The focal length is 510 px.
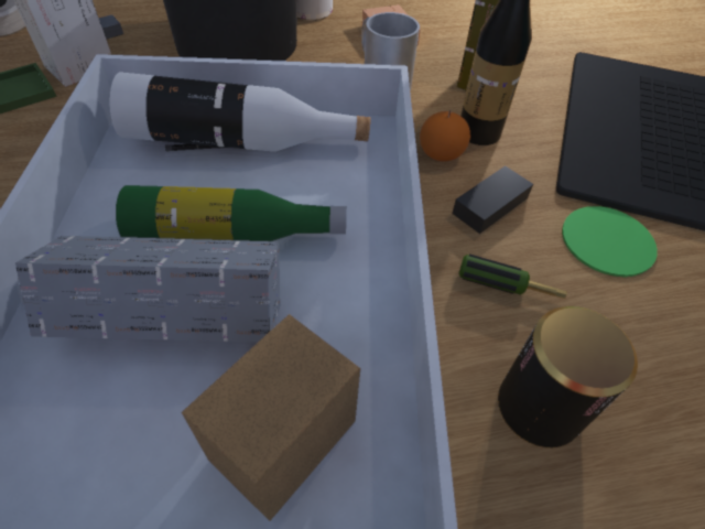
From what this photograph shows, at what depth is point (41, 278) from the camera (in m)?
0.418

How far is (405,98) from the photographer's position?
0.618 m

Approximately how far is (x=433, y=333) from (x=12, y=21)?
0.849 m

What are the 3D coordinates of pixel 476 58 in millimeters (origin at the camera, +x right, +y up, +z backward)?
(149, 247, -615)

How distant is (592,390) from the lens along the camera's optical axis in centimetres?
34.9

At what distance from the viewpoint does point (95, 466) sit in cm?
40.7

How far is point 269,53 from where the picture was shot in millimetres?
768

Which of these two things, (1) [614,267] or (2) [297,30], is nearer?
(1) [614,267]

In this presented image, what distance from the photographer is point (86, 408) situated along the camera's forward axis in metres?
0.437

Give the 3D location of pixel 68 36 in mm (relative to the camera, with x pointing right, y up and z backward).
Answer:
(-389, 312, -701)

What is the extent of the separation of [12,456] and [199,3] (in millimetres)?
582

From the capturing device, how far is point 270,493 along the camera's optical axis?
34.7 centimetres

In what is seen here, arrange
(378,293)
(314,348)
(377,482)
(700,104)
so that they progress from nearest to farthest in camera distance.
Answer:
(314,348)
(377,482)
(378,293)
(700,104)

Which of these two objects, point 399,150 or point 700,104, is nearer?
point 399,150

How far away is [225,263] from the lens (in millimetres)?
427

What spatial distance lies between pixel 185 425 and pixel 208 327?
0.084 metres

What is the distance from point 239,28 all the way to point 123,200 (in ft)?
1.131
